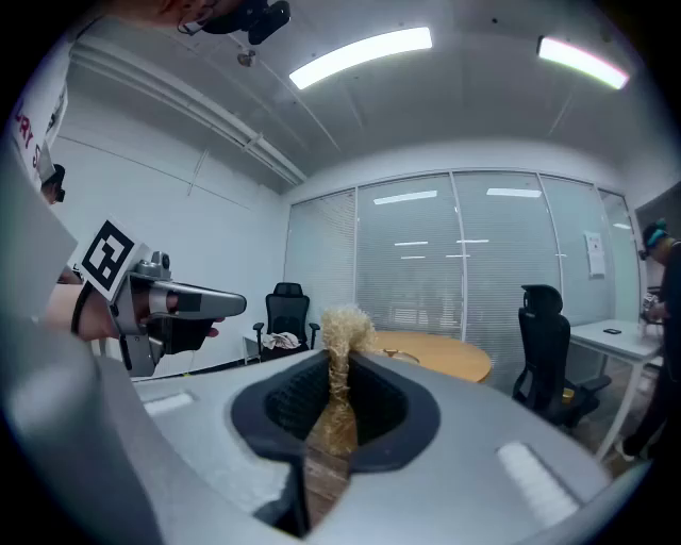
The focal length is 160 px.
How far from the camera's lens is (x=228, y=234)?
1778 mm

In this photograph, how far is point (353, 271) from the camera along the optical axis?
6.064 ft

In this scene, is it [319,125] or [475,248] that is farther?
[319,125]

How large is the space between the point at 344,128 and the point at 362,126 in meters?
0.383

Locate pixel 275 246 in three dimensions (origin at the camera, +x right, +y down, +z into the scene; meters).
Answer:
(-1.067, -0.397, 2.440)

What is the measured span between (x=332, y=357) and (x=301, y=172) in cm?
281.0

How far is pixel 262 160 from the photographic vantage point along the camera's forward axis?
6.172ft

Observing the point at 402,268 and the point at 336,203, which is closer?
the point at 402,268

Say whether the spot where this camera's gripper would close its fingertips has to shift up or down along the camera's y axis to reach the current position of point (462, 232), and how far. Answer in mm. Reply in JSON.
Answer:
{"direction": "up", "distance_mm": 439}

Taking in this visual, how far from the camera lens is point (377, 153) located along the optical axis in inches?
75.27

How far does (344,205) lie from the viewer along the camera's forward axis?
202.5 cm

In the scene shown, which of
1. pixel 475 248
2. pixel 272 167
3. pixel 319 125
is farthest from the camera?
pixel 272 167

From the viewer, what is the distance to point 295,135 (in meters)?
2.146

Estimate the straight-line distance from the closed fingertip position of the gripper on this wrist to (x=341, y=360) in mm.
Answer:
11

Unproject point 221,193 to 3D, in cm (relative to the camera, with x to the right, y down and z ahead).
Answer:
(-154.5, -100.6, 166.9)

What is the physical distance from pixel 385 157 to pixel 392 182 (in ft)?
1.470

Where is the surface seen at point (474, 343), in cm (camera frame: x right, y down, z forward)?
(123.6, 67.5, 118.3)

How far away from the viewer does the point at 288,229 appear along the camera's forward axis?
240.5 centimetres

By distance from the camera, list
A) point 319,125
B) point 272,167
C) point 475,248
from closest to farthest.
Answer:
point 475,248, point 319,125, point 272,167

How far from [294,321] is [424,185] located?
2.227m

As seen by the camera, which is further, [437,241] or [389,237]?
[389,237]

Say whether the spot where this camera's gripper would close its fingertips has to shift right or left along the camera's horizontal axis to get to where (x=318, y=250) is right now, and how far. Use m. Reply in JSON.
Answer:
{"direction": "left", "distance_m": 0.302}

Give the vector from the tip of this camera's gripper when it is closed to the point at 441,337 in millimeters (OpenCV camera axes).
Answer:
(857, 520, 1092)

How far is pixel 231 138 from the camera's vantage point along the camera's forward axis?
1373mm

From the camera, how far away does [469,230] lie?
133.3cm

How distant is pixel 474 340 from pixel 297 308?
1.956 m

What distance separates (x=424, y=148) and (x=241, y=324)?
331.7 centimetres
